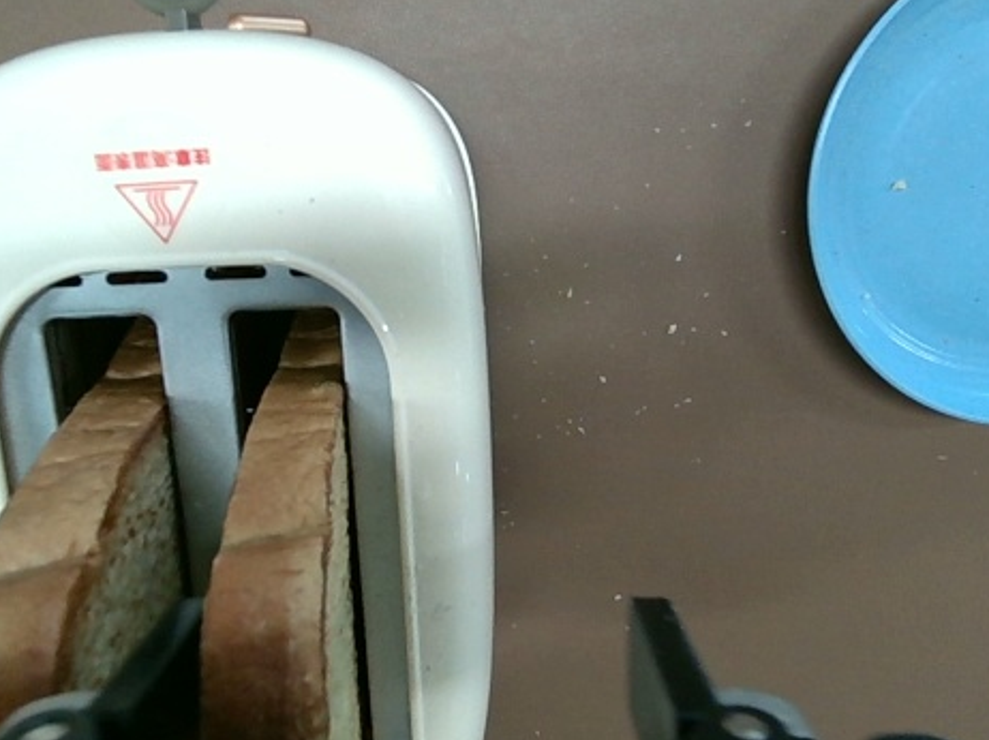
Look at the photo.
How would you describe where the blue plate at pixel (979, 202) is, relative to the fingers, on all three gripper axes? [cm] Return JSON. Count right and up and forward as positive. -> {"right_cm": 21.9, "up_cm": 9.2, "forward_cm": 18.6}
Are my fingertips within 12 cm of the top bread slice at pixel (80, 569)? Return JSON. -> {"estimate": true}
